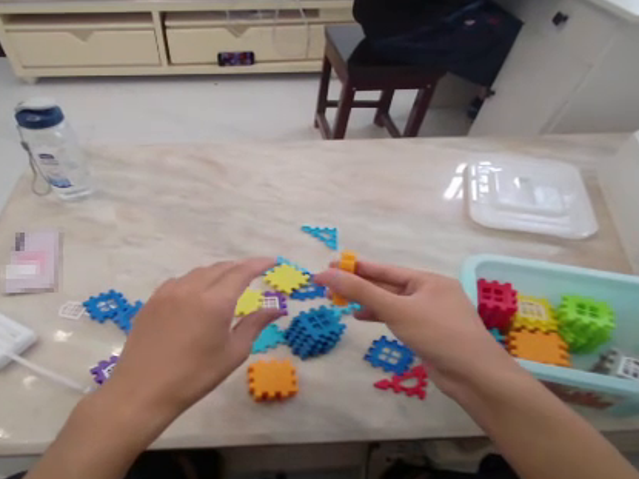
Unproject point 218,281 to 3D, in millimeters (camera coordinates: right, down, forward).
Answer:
(-75, 39, 347)

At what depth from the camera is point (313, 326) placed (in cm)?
61.1

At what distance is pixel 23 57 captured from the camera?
1.724m

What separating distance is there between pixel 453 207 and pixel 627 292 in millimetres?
312

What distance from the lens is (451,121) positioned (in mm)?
1883

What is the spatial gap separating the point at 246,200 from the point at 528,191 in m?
0.488

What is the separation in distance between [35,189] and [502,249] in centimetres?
75.5

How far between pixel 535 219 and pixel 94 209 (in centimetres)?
72.7

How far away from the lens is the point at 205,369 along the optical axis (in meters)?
0.314

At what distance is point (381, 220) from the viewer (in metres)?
0.817

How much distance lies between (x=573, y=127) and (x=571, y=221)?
16.02 inches

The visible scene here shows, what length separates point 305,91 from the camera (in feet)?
6.336

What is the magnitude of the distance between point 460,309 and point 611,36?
960mm

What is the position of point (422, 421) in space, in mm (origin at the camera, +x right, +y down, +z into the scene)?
(108, 268, 580)

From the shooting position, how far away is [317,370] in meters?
0.597

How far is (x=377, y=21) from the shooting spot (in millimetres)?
1288

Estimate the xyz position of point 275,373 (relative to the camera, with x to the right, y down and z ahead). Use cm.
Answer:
(-5.4, 19.9, 55.6)

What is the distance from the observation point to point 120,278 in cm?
66.3
